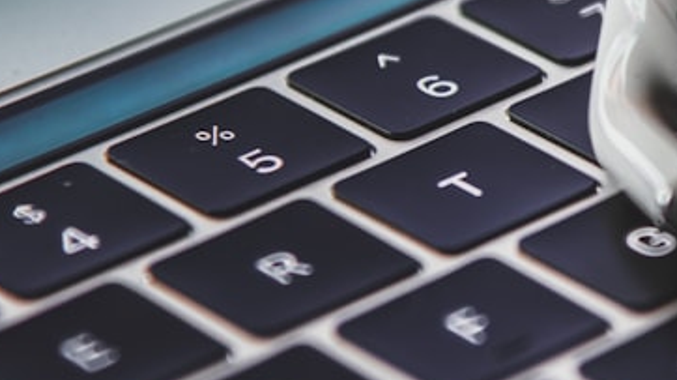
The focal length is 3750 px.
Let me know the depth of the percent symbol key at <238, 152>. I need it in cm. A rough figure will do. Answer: 34 centimetres
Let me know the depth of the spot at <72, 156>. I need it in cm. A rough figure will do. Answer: 34 centimetres
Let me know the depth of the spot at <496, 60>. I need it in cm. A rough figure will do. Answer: 35 centimetres
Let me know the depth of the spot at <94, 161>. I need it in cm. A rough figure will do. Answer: 33 centimetres
